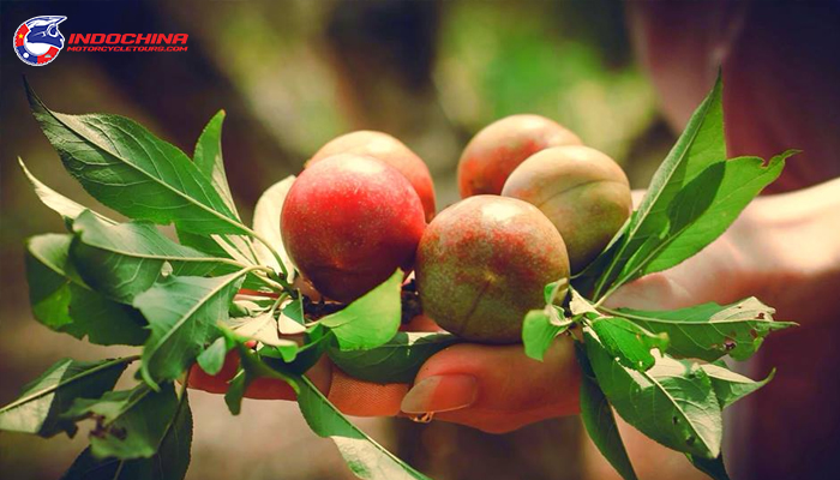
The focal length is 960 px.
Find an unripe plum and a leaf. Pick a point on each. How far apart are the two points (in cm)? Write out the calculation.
Unripe plum: pixel (487, 267), depth ≈ 28.6 cm
Leaf: pixel (135, 171), depth ≈ 28.6 cm
Gap across the image ≈ 10.9 cm
Depth gap = 28.6 − 28.6 = 0.0 cm
Total distance = √(gap across the image² + depth gap²) = √(10.9² + 0.0²) = 10.9 cm
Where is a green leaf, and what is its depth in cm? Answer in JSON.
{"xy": [665, 189], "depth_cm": 30.1}
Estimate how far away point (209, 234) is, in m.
0.304
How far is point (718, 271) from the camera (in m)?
0.373
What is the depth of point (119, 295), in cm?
25.9
